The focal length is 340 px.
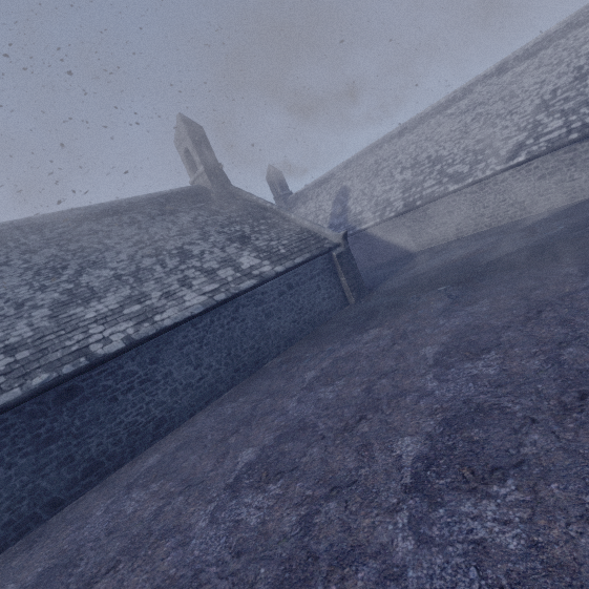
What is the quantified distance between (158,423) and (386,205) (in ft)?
68.0

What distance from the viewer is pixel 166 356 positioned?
10.2m

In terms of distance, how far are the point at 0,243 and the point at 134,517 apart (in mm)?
11808

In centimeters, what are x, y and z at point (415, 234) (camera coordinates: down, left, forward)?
(-403, -817, 2297)

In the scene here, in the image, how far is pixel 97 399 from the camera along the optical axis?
28.9ft

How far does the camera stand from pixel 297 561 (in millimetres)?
3933

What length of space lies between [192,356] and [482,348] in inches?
320

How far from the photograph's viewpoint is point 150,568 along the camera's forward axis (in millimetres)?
4814

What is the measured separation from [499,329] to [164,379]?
29.5 ft

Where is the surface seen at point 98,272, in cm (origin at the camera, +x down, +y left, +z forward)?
(-76, 690, 1176)

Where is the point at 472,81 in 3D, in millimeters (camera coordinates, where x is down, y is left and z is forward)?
(-14300, -11985, 23101)

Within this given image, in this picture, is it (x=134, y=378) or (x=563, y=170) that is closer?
(x=134, y=378)

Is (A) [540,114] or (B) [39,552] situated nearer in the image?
(B) [39,552]

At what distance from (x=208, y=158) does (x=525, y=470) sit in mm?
20194

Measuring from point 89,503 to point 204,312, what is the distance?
18.9 ft

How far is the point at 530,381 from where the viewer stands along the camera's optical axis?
5.31 metres

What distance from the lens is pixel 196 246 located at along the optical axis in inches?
557

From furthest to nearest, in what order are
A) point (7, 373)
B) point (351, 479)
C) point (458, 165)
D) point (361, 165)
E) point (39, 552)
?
point (361, 165)
point (458, 165)
point (7, 373)
point (39, 552)
point (351, 479)

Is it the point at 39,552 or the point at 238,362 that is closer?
the point at 39,552

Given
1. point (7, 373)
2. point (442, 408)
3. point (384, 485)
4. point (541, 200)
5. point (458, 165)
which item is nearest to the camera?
point (384, 485)

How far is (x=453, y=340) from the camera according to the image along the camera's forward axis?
7.84 metres

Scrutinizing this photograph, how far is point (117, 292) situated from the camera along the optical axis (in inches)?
436

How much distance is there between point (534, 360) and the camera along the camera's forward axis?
5.79 m
